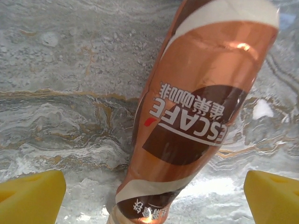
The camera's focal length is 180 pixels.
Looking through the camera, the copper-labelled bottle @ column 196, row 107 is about 8.6 centimeters away.
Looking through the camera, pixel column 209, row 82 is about 8.5 centimeters away.
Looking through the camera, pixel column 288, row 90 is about 16.6 centimeters away.
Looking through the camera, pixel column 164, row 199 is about 10.4 centimeters away.
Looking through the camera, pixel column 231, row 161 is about 15.9 centimeters away.
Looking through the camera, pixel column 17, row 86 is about 12.2 centimeters away.
